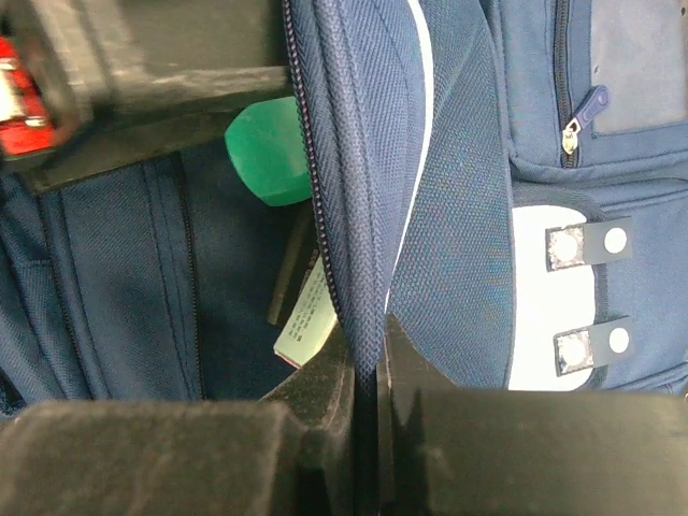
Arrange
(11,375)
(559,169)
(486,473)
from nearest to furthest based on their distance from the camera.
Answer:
1. (486,473)
2. (11,375)
3. (559,169)

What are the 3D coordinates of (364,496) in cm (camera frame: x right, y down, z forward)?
(0.4, 4.6, 8.9)

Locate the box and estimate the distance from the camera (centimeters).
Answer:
(305,323), 18.4 centimeters

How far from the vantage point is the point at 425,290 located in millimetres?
190

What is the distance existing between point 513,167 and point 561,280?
0.070 m

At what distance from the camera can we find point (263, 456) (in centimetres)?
3.4

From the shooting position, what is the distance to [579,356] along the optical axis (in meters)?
0.256

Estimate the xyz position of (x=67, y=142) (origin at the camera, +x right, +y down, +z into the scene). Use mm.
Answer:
(-52, -22, 92)

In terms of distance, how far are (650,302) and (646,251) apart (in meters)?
0.033

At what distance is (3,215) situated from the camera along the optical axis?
188mm

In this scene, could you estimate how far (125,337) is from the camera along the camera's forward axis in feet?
0.644

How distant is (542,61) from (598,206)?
0.280 feet

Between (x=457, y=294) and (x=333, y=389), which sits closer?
(x=333, y=389)

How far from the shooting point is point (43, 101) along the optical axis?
88 millimetres

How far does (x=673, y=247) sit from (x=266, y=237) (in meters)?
0.248

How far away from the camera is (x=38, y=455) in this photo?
0.033 metres

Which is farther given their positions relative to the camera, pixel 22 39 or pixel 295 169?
pixel 295 169

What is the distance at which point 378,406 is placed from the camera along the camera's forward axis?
0.275ft
